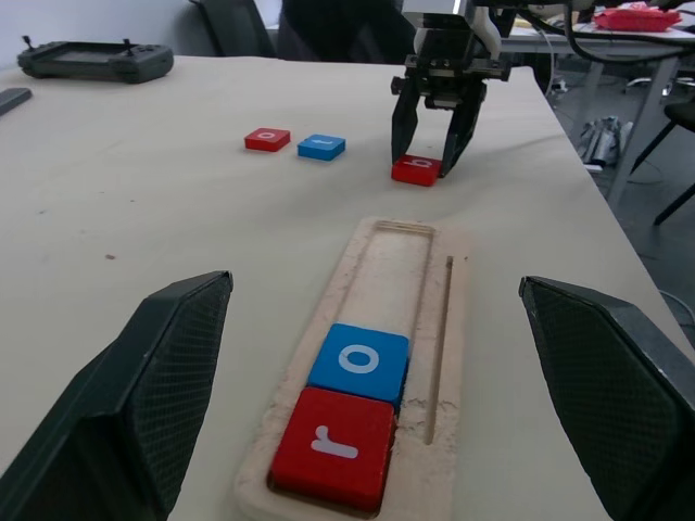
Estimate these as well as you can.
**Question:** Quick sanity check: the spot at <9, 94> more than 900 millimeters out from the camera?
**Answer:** No

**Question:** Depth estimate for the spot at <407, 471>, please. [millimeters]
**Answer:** About 119 millimeters.

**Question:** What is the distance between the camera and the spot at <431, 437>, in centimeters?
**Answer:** It's roughly 12.7 centimeters from the lens.

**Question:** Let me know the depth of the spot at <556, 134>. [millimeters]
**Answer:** Around 389 millimeters.

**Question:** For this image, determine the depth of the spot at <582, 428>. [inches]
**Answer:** Somewhere near 3.0 inches.

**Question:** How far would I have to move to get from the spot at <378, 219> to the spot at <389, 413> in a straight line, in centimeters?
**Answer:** Somewhere around 13.4 centimeters.

